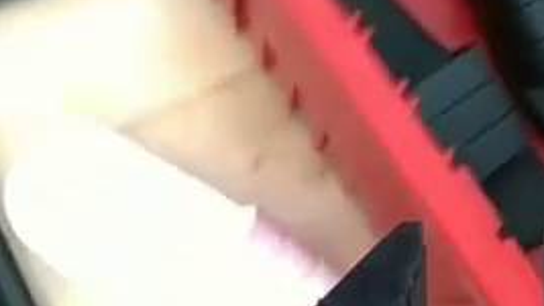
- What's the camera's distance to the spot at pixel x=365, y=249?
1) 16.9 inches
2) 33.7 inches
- 1
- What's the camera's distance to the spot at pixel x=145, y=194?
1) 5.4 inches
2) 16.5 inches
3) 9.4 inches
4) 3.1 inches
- 2
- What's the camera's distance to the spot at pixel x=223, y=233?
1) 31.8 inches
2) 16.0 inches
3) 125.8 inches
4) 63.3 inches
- 2
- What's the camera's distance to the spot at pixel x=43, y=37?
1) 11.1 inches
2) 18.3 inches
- 2
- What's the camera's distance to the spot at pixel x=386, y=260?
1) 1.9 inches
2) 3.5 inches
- 2
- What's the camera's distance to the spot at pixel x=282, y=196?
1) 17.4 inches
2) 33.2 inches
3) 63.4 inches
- 1
